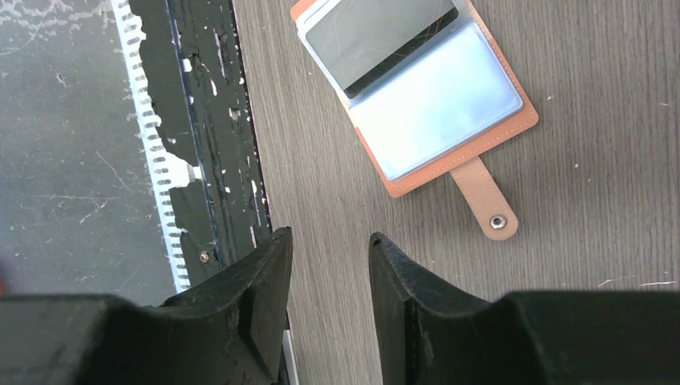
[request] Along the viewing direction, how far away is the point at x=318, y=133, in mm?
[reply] 270 millimetres.
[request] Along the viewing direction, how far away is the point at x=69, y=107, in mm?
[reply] 364 millimetres.
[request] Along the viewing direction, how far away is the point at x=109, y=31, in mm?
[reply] 322 millimetres.
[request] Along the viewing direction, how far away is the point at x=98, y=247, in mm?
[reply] 392 millimetres.
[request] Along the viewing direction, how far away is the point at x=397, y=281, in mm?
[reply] 90 millimetres.
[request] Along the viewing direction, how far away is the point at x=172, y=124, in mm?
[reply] 317 millimetres.
